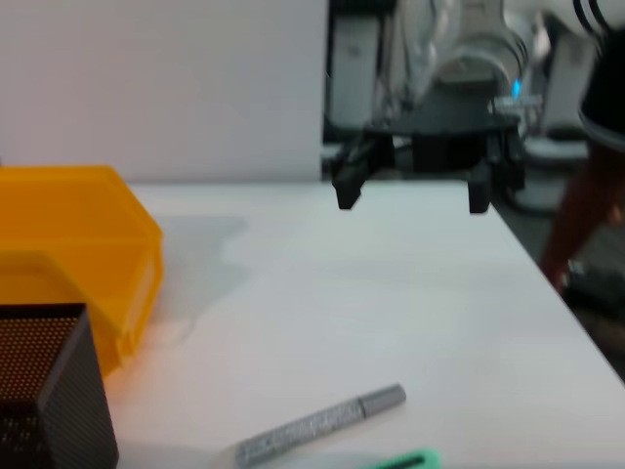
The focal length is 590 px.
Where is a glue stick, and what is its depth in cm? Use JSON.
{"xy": [322, 423], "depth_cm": 35.9}
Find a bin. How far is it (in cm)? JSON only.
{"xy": [79, 245], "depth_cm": 46.3}
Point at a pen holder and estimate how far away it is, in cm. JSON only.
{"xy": [49, 392], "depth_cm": 25.3}
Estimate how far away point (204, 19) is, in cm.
66.0
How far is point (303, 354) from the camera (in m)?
0.435
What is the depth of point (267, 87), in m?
0.696
